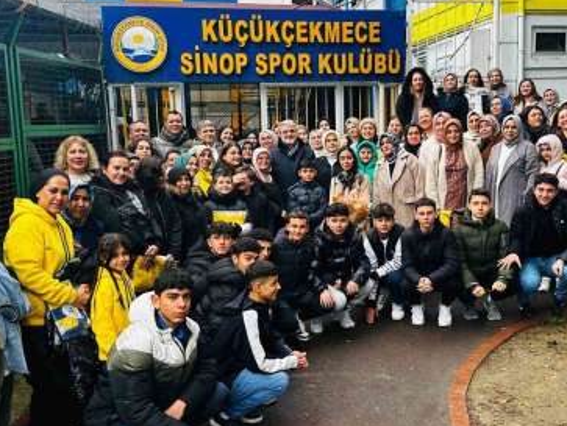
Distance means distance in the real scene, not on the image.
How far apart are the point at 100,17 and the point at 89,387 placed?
7281mm

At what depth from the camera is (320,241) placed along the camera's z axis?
606cm

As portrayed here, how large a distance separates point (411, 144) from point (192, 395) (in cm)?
445

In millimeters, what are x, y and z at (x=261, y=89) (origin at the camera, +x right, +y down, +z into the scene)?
(-361, -2081, 10664)

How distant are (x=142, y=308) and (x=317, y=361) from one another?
7.75 feet

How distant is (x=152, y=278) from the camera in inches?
192

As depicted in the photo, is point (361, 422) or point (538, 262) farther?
point (538, 262)

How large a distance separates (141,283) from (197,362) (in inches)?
49.6

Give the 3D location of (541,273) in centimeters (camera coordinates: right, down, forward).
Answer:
(251, 59, 605)

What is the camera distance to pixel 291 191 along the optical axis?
6642mm

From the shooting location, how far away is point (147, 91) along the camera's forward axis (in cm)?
1063

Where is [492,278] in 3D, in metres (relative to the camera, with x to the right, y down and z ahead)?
(2.02, 0.63, 6.01)

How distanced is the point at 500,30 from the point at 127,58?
6395 millimetres

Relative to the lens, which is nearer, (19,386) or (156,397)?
(156,397)

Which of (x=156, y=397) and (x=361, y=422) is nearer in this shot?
(x=156, y=397)

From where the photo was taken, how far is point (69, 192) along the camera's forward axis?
421 cm

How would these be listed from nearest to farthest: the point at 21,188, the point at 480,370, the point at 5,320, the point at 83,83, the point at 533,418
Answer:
the point at 5,320 → the point at 533,418 → the point at 480,370 → the point at 21,188 → the point at 83,83

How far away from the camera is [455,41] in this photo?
12.5 metres

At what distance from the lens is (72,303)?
3.73m

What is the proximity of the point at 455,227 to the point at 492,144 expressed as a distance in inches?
56.0

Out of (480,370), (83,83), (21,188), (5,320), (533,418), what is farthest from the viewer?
(83,83)

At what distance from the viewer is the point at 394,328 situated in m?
6.09

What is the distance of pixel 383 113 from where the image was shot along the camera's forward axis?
35.6 ft
